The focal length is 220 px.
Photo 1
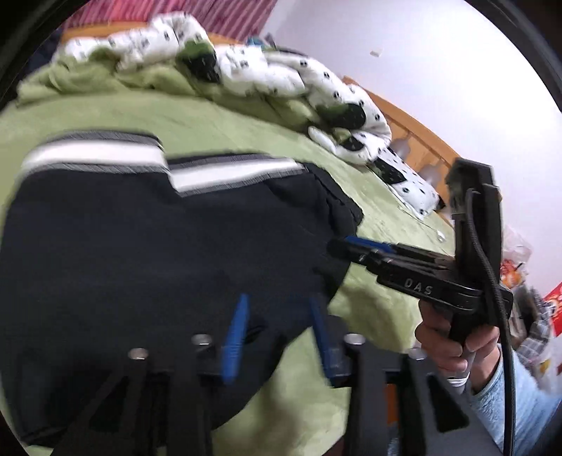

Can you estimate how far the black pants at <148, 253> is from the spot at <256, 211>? 13.4 centimetres
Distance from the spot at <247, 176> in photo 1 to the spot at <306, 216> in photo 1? 9.7 centimetres
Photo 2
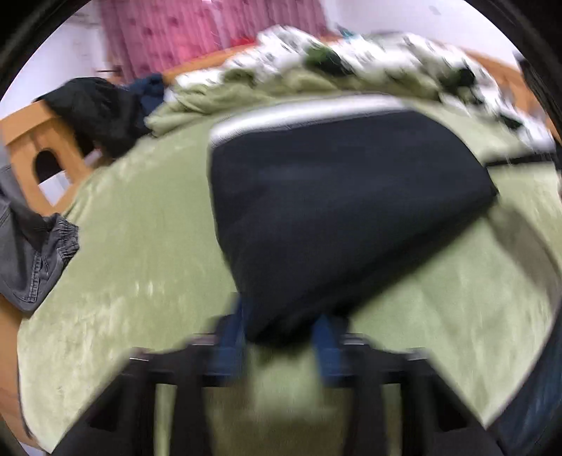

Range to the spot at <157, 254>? 20.4 centimetres
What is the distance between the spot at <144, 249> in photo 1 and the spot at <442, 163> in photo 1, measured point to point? 134.8 centimetres
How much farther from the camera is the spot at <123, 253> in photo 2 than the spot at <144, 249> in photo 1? 7.4 centimetres
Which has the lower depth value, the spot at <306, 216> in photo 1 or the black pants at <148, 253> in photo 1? The black pants at <148, 253> in photo 1
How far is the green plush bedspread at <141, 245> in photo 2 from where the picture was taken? 22.1 centimetres
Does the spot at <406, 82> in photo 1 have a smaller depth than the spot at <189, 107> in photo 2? Nope
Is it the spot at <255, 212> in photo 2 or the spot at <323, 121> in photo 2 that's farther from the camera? The spot at <323, 121> in photo 2
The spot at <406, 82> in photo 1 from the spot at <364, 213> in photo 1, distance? 120.8 centimetres
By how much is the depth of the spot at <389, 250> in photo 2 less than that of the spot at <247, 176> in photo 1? 16.4 centimetres
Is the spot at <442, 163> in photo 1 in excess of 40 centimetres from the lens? Yep
